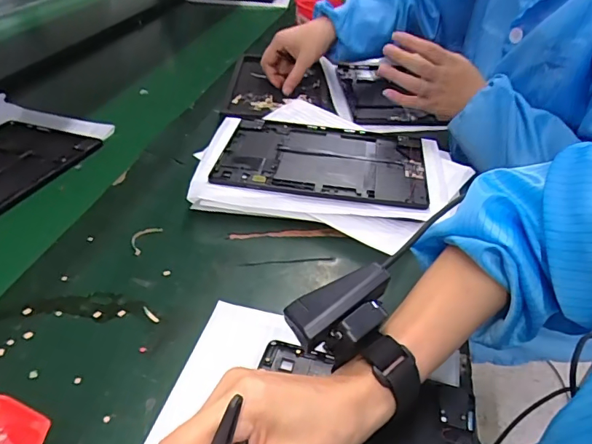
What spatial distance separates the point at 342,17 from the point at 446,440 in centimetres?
61.7

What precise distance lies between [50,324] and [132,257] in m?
0.090

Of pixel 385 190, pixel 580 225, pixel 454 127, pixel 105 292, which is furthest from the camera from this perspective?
pixel 454 127

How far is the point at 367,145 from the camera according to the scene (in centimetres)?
57.3

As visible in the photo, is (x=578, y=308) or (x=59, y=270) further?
(x=59, y=270)

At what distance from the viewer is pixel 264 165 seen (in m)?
0.524

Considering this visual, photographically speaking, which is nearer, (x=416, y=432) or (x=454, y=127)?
(x=416, y=432)

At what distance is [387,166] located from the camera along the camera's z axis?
0.539 metres

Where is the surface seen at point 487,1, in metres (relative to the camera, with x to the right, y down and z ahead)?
(0.290, -0.335, 0.685)

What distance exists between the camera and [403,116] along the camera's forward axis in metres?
0.700

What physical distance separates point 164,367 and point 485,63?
0.589m

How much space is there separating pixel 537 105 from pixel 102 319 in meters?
0.550

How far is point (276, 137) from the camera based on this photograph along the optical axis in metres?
0.580

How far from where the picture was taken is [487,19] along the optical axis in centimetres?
67.3

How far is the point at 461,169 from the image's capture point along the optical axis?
21.23 inches

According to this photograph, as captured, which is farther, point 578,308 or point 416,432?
point 416,432

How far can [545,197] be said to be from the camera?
29.4 centimetres

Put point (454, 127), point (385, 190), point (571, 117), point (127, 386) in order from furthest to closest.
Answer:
1. point (454, 127)
2. point (571, 117)
3. point (385, 190)
4. point (127, 386)

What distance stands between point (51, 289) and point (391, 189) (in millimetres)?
338

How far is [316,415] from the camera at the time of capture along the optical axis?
24.1 cm

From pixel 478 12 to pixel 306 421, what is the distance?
715 millimetres

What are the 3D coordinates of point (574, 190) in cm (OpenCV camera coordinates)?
(17.0, -1.9, 27.4)

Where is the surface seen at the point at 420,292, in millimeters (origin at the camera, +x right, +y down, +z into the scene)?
(86, 48, 313)
